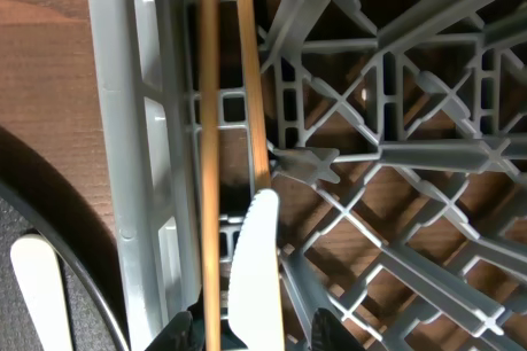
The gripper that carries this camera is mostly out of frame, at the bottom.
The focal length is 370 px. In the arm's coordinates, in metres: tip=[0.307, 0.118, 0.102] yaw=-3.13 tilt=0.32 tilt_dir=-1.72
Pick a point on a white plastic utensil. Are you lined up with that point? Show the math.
White plastic utensil: at (33, 257)
Spot straight below the gripper: (243, 249)
Gap right in the picture ≈ -0.111 m
Gap up in the picture ≈ -0.005 m
Picture right, in the arm's axes = (cos(yaw), sin(yaw)) = (cos(-3.13), sin(-3.13)) = (-1.000, -0.012)
Picture up, in the arm's axes = (-sin(yaw), cos(yaw)) = (0.012, -1.000)
Move = gap right × picture right + gap up × picture up = -0.111 × (-1.000, -0.012) + (-0.005) × (0.012, -1.000) = (0.111, 0.006) m
New position = tip + move = (0.307, 0.118) + (0.111, 0.006) = (0.418, 0.124) m
Distance to move = √(0.111² + 0.006²) = 0.111 m
Lined up (within 0.02 m)? 0.111 ≥ 0.02, so no
